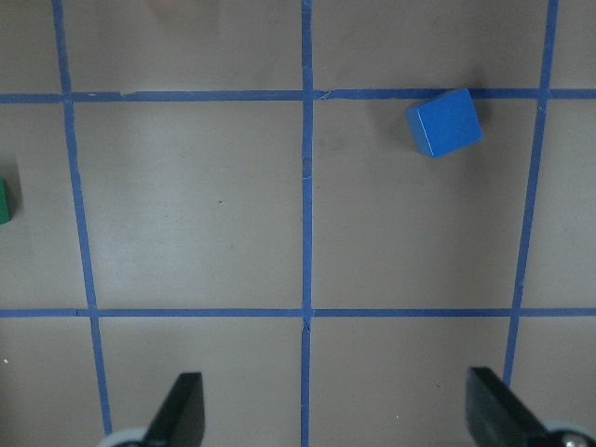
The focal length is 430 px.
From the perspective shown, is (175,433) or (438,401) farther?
(438,401)

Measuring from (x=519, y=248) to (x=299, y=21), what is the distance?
0.33 metres

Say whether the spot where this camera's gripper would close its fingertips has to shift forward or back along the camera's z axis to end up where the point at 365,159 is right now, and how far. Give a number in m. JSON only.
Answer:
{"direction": "forward", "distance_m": 0.295}

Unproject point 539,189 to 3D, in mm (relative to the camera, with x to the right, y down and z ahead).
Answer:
(255, -36, 461)

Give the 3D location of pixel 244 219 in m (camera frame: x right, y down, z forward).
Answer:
(-0.061, -0.005, 0.472)

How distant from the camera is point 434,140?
0.40 m

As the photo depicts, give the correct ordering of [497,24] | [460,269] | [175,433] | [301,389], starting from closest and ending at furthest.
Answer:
[175,433] → [497,24] → [460,269] → [301,389]

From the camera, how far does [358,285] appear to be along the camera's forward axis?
1.606 feet

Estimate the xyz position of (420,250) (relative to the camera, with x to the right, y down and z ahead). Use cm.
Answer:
(13.3, 2.9, 47.8)

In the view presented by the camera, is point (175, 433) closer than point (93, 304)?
Yes

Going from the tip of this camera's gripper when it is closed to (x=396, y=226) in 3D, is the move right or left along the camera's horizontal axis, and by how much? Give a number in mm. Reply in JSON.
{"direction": "right", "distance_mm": 93}

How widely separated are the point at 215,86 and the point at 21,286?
1.047 ft

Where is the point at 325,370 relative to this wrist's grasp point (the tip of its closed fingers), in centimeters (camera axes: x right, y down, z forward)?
(1.9, 11.7, 35.6)

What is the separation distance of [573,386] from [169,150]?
54.4cm

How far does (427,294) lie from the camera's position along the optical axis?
491 millimetres

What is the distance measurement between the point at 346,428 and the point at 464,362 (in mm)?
165

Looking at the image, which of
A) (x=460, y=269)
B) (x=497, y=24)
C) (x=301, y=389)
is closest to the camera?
(x=497, y=24)

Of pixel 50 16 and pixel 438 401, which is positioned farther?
pixel 438 401

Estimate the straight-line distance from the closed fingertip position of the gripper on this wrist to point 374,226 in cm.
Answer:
32.5

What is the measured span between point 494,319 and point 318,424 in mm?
246

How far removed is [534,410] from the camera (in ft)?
1.73

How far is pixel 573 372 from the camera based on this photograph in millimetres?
513

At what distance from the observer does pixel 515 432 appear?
111mm

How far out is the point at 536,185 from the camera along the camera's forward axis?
0.46 metres

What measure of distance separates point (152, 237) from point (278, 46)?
0.24 meters

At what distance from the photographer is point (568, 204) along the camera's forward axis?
464mm

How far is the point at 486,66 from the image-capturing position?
43.1 cm
